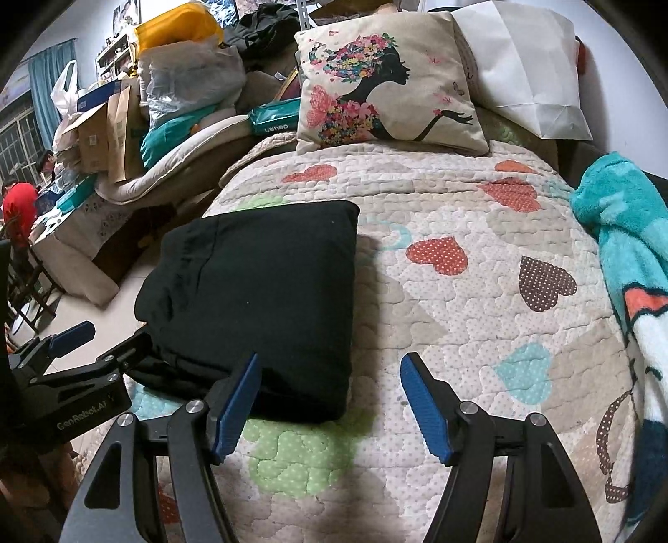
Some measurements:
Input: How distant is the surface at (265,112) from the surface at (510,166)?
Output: Estimated: 56.9cm.
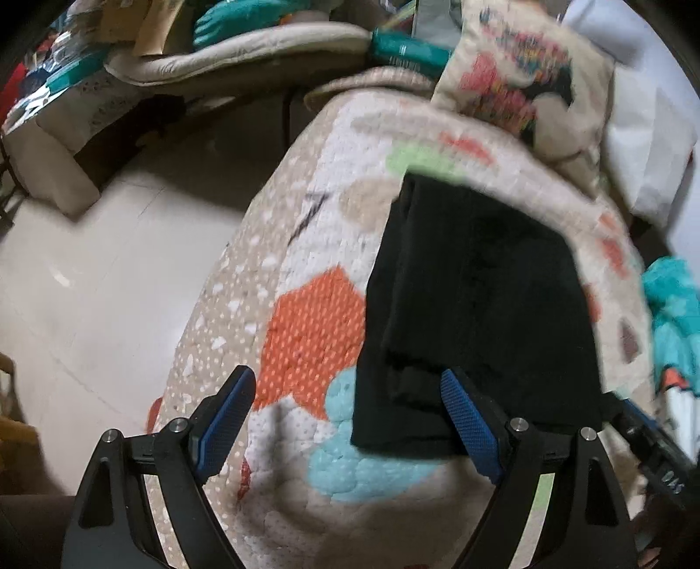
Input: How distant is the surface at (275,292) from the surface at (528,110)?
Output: Estimated: 47.7cm.
